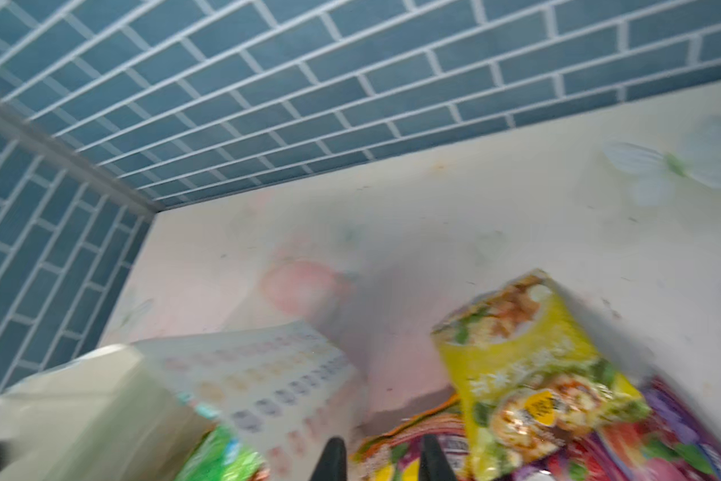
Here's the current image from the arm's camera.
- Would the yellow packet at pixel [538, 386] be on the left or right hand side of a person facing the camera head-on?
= left
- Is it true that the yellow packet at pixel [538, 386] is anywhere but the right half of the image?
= no
